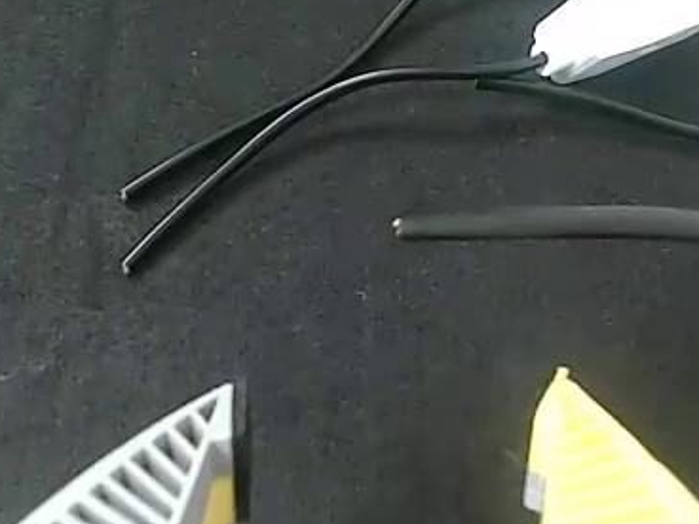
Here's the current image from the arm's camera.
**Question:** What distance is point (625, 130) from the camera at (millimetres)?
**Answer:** About 243 mm from the camera.

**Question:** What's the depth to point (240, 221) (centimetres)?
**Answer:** Somewhere near 22.4 cm.

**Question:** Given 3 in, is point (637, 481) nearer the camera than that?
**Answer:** No.

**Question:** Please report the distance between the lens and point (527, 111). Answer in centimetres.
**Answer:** Close to 24.5 cm.

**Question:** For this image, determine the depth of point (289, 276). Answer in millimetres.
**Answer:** I'd say 217 mm.

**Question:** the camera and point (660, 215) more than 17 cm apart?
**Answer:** Yes.

